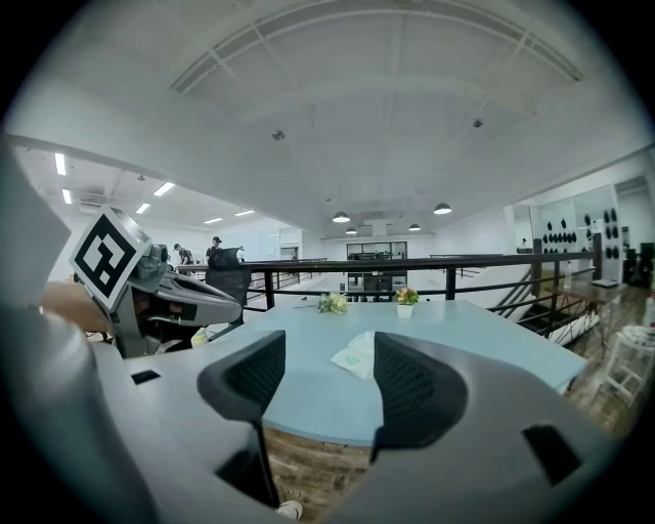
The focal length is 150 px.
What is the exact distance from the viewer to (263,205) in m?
3.524

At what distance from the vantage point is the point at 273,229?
572.6cm

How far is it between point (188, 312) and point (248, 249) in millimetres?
6269

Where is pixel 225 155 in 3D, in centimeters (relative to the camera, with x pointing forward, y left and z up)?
(205.3, 177.9, 178.4)

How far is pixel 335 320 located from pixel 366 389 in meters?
0.400

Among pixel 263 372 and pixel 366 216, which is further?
pixel 366 216

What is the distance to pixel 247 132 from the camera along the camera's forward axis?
2.034m

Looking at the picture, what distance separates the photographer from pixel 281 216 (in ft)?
14.425

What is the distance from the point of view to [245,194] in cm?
289.1

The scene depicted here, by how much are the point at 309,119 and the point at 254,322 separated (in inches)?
116.15

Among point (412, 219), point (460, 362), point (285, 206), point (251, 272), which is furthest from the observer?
point (412, 219)

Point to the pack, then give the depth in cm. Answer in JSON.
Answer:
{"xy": [357, 354], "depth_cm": 35.1}

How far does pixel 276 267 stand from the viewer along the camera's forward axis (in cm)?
116.8

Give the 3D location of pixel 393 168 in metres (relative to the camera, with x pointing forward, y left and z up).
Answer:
(3.485, -1.639, 2.340)

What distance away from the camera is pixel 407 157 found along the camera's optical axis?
3030 mm

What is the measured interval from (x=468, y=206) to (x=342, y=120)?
397.0 centimetres

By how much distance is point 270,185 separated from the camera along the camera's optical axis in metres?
3.424

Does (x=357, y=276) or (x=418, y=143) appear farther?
(x=357, y=276)
